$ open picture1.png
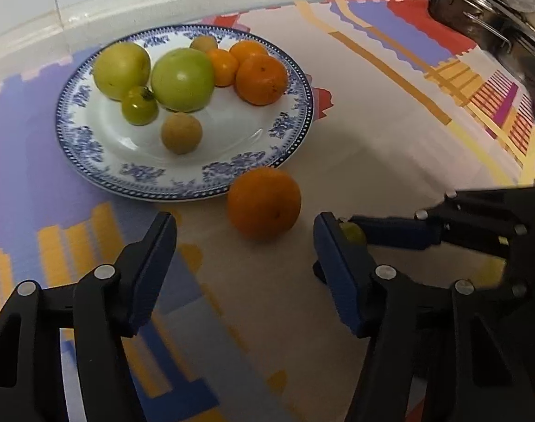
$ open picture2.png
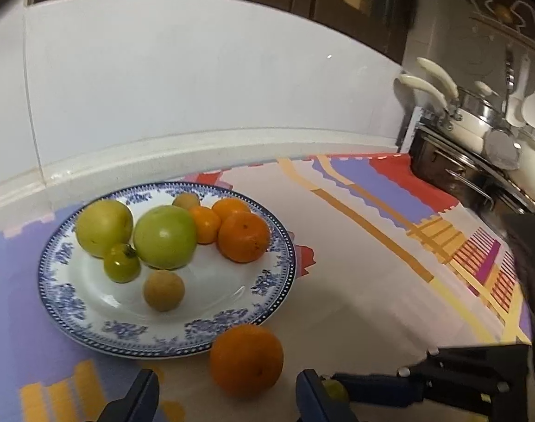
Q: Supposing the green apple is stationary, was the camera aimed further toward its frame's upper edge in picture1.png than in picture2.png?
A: no
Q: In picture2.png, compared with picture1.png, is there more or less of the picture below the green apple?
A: less
